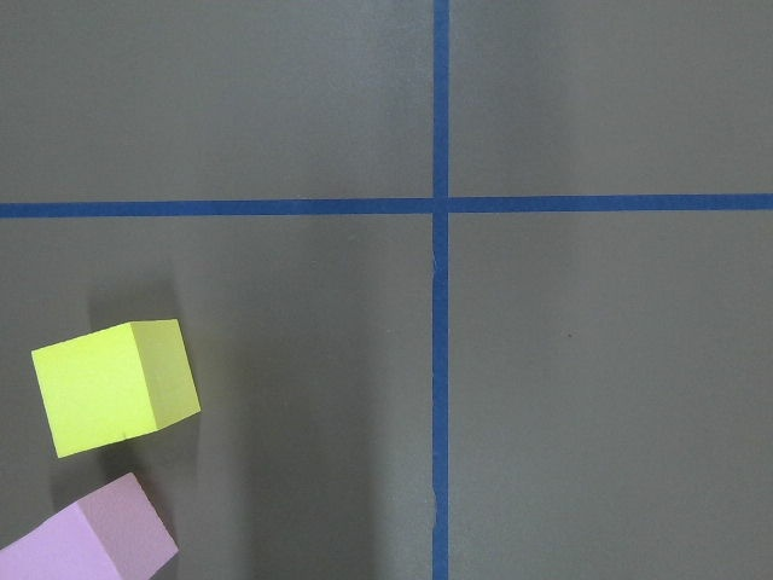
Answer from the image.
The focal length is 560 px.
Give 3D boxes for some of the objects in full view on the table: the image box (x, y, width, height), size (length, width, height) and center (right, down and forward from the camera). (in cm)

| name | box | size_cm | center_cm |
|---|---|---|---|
| yellow cube | [31, 319, 169, 138] | [6.5, 6.1, 6.1] | [-15.9, 5.6, 34.0] |

